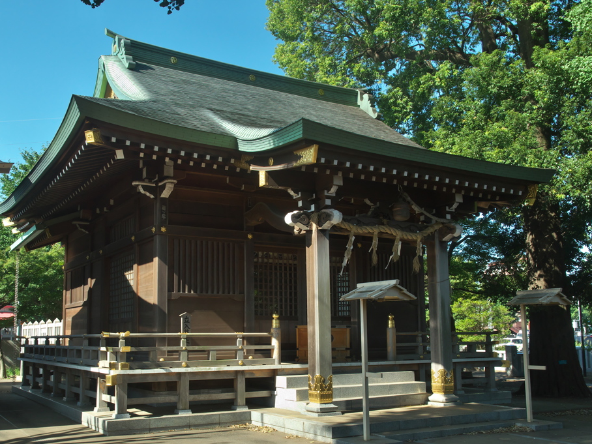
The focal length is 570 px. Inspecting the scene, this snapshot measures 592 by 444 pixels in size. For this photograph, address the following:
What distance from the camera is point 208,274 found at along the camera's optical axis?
1150cm

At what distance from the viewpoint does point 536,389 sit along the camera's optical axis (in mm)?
16630

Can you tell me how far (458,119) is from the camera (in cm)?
1980

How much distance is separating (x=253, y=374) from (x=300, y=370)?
1.13 metres

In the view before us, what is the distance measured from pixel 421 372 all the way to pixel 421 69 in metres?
15.1

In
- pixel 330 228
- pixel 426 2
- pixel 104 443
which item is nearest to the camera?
pixel 104 443

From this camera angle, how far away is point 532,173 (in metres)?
11.8

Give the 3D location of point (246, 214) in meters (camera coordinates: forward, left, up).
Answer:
(11.98, 1.04, 0.17)

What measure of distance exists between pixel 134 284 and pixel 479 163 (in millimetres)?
7423

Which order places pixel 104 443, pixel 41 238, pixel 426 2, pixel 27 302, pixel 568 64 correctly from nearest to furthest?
pixel 104 443
pixel 568 64
pixel 41 238
pixel 426 2
pixel 27 302

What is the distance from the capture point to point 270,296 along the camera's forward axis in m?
12.4

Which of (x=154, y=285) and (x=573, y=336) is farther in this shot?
(x=573, y=336)

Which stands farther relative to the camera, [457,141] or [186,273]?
[457,141]

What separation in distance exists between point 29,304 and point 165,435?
74.8 ft

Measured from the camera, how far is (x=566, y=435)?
9197 millimetres

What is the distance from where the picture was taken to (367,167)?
9.89 metres

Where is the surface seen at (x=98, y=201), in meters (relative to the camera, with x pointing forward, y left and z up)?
(14.36, 4.99, 0.51)

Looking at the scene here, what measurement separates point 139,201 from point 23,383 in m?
8.10

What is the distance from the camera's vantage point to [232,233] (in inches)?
466

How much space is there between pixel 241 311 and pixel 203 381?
61.8 inches

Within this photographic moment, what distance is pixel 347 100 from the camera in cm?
1883

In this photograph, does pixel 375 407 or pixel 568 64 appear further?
pixel 568 64

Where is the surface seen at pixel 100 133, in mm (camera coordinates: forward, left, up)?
(8978, 3081, 1389)
